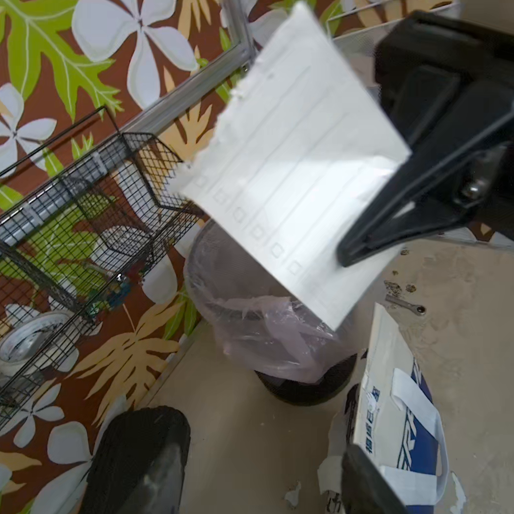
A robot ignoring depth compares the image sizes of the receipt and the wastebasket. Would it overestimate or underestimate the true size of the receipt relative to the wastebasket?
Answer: Overestimate.
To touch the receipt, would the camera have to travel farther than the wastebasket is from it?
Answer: No.
